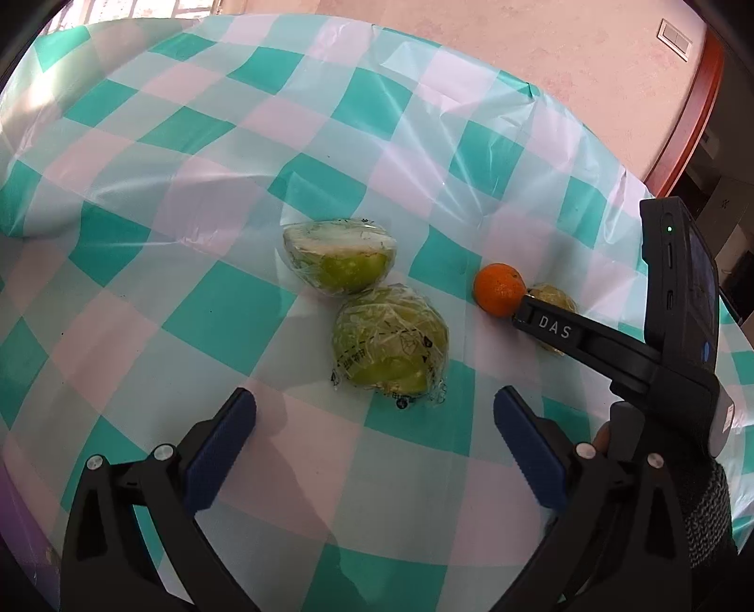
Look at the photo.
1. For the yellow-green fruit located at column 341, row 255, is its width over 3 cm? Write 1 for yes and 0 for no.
1
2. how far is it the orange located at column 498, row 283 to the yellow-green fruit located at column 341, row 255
11.5 cm
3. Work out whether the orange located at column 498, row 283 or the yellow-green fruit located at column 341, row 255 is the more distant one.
the orange
